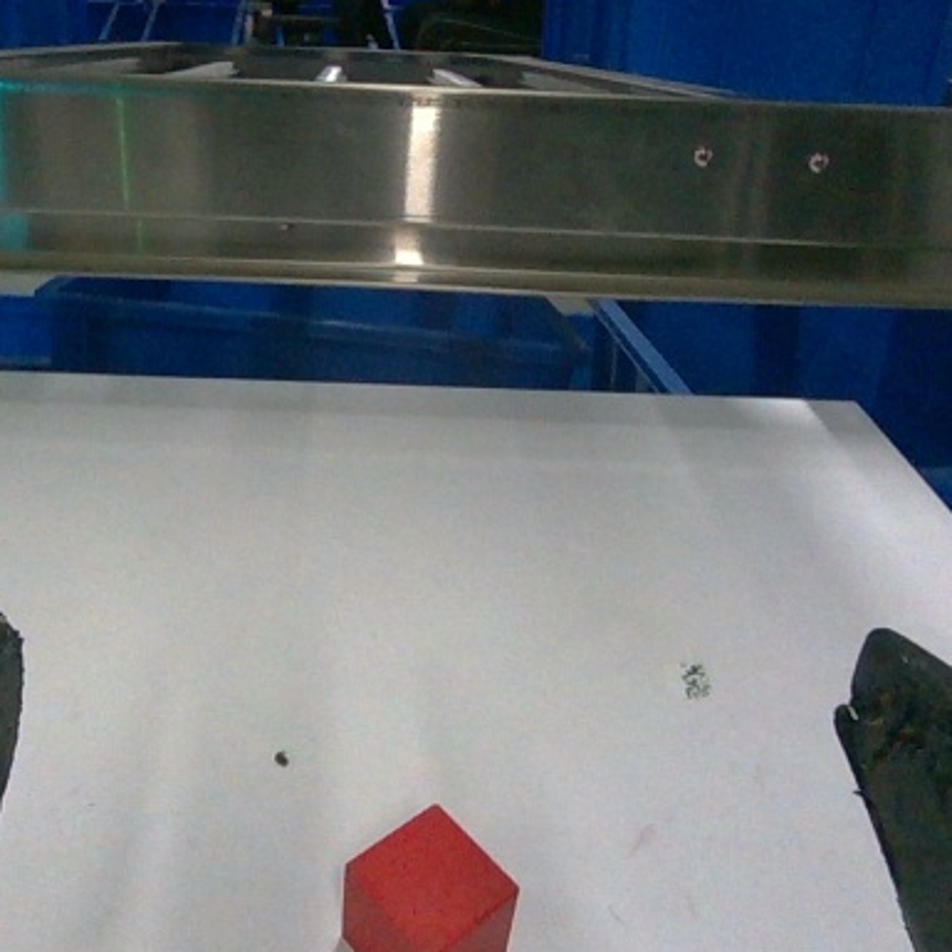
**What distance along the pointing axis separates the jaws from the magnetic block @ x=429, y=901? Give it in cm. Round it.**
Roughly 9 centimetres ahead of the tips.

